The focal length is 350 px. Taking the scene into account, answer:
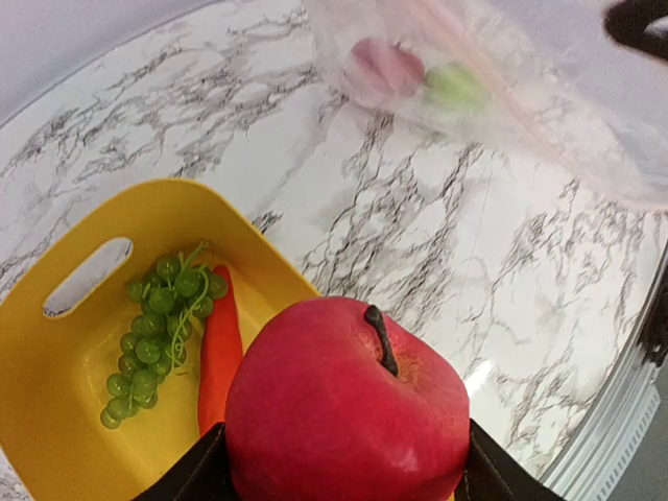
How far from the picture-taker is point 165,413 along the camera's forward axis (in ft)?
0.79

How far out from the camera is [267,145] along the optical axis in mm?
327

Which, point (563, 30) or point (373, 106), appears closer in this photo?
point (373, 106)

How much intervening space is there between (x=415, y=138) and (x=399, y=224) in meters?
0.11

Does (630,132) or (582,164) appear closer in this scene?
(582,164)

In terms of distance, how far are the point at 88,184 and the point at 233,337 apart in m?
0.22

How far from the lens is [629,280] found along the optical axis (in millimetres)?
380

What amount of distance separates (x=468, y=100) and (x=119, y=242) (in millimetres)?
424

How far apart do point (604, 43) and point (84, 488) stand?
2.753 feet

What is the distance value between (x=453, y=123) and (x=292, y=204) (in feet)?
0.71

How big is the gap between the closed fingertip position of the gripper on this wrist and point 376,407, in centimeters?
3.7

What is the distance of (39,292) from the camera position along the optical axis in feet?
0.53

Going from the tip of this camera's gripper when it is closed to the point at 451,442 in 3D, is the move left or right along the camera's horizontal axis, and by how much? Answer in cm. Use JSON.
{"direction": "right", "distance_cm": 2.4}

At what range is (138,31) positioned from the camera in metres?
0.34

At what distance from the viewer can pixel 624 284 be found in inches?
14.70

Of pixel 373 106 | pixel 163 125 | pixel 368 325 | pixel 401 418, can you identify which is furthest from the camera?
pixel 373 106

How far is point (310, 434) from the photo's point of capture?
6.3 centimetres

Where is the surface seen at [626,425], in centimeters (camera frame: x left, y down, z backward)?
(-37.5, 22.0, -31.9)

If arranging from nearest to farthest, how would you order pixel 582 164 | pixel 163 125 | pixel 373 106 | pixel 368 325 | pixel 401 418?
pixel 401 418
pixel 368 325
pixel 163 125
pixel 373 106
pixel 582 164

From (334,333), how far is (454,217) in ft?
0.96

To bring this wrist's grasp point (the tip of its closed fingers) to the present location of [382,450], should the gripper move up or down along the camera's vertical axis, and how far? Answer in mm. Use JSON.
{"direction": "up", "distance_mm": 16}

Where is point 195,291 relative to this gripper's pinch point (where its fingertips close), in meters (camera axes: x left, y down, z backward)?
(0.104, -0.029, -0.142)

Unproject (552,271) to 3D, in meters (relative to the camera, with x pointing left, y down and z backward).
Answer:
(-0.241, 0.016, -0.352)

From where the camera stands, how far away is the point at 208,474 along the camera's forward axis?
0.07 m

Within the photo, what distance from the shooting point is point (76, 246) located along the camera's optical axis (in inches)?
6.70

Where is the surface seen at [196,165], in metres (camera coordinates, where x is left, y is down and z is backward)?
(0.136, -0.087, -0.308)

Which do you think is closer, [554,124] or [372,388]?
[372,388]
